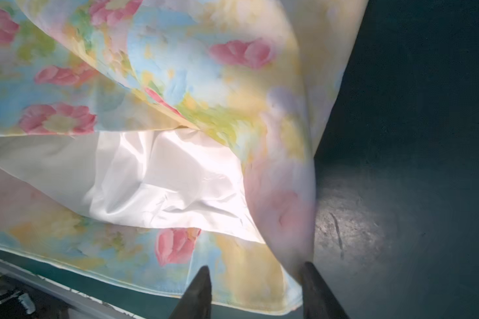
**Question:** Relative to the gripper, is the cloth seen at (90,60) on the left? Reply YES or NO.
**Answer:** YES

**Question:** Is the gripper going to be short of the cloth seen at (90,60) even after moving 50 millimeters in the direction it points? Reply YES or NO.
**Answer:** YES

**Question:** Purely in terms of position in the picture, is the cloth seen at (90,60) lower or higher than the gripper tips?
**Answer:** higher

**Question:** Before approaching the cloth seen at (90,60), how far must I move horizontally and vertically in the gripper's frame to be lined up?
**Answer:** 113 millimeters to the left and 76 millimeters up

